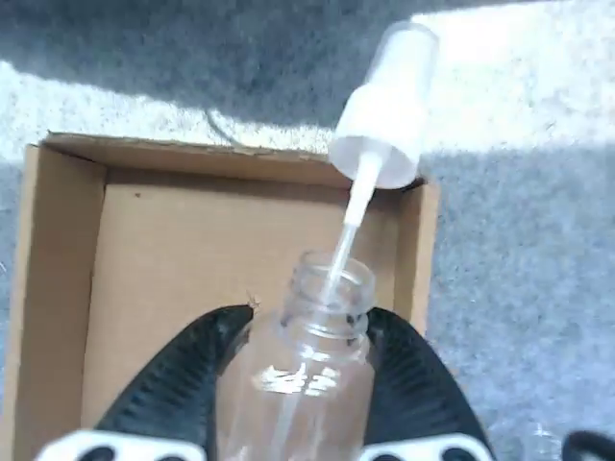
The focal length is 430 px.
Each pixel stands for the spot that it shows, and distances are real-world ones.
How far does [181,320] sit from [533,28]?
20.1 centimetres

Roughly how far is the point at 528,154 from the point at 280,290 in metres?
0.123

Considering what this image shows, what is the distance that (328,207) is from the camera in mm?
192

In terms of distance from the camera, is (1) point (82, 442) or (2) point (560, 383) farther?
(2) point (560, 383)

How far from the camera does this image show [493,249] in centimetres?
18.8

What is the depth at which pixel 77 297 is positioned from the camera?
7.47 inches

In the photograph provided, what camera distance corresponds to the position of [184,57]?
20.1 cm

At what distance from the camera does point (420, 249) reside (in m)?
0.153

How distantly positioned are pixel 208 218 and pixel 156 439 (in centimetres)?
13.2

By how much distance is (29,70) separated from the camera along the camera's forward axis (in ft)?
0.685

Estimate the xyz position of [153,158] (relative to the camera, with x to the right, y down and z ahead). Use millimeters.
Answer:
(-68, -29, 177)

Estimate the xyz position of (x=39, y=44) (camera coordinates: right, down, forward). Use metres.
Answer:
(-0.134, -0.090, 0.208)

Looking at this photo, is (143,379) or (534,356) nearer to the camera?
(143,379)

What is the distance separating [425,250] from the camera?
152 mm

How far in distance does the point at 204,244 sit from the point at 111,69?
94 mm

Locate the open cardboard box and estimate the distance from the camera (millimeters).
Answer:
(174, 250), 200 millimeters

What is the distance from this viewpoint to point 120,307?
20.3 centimetres

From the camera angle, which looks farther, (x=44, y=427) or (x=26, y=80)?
(x=26, y=80)
